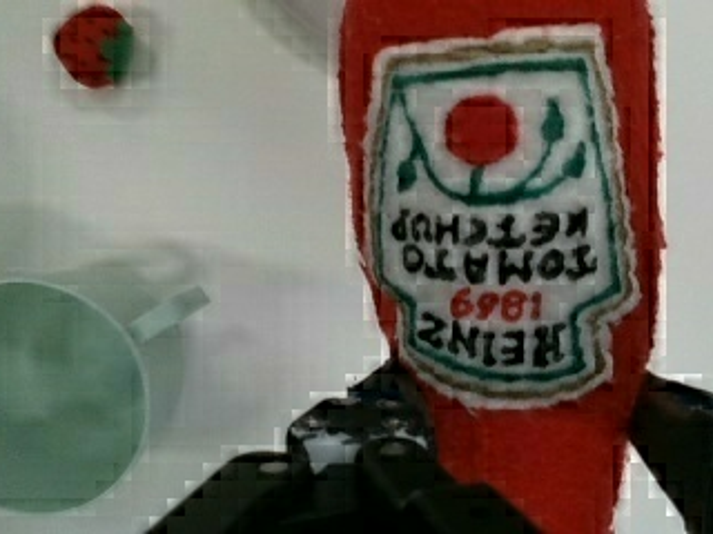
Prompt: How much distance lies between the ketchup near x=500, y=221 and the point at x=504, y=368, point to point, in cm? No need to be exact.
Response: As the crow flies, the ketchup near x=500, y=221 to the point at x=504, y=368 is 3 cm.

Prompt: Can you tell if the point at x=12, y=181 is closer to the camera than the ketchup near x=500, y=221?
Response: no

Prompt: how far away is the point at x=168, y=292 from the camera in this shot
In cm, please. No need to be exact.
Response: The depth of the point at x=168, y=292 is 38 cm.

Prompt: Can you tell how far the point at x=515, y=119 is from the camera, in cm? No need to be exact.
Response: The distance from the camera to the point at x=515, y=119 is 12 cm.

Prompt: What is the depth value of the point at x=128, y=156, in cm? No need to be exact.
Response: From the viewpoint of this photo, the point at x=128, y=156 is 38 cm away.

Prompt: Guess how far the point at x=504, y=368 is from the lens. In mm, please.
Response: The point at x=504, y=368 has a depth from the camera of 133 mm.

